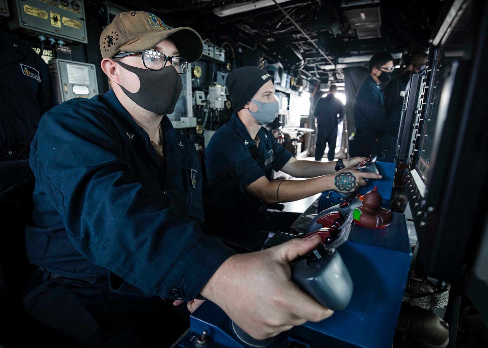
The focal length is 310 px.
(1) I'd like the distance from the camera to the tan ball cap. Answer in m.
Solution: 0.696
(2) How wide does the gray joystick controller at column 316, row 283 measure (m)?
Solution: 0.074
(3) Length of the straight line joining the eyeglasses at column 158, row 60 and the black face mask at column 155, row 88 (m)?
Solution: 0.065
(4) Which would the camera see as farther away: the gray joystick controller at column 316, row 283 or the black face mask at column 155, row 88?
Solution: black face mask
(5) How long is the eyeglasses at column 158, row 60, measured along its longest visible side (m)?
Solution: 0.172
